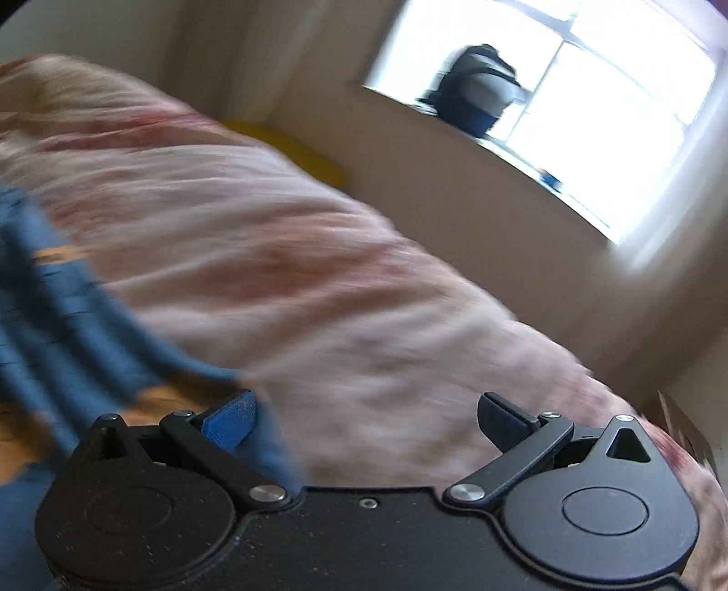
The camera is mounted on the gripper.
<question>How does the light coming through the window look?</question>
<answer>The window is so bright that it looks almost completely white.</answer>
<question>Using depth, how far is the spot at pixel x=539, y=301 from the bedspread near x=364, y=296, in centimeters? Just the number.</question>
<answer>143</answer>
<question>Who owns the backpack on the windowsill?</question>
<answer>I can't tell from the photo who owns it.</answer>
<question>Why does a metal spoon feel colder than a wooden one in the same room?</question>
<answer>Metal conducts heat away from your hand faster than wood does.</answer>
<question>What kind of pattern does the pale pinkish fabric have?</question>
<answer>Blurry, blotchy reddish patches</answer>
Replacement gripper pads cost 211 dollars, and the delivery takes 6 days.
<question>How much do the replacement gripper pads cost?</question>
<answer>The replacement gripper pads cost 211 dollars.</answer>
